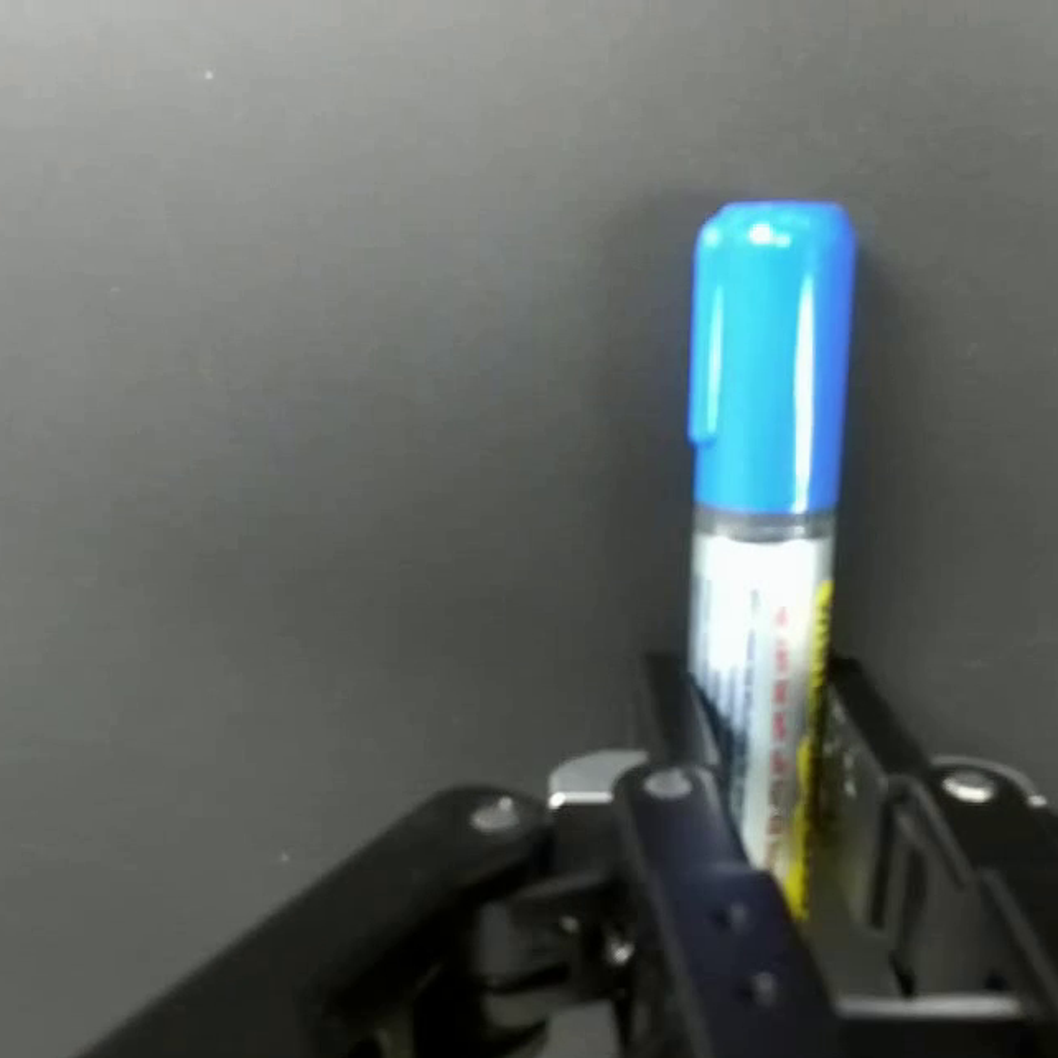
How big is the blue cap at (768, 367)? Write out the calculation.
Real span ≈ 3.6 cm
Edges: (761, 511), (778, 203)
Span in the image = √((778 − 761)² + (511 − 203)²) = 308 px
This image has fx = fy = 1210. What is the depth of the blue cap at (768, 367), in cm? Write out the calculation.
Distance from the camera = focal length × real span ÷ span in the image = 1210 × 3.6 ÷ 308 = 14.1 cm
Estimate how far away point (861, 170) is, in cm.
15.3
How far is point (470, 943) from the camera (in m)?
0.115
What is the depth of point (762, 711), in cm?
15.7
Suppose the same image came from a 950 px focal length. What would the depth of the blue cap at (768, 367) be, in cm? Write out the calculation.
Distance from the camera = focal length × real span ÷ span in the image = 950 × 3.6 ÷ 308 = 11.1 cm
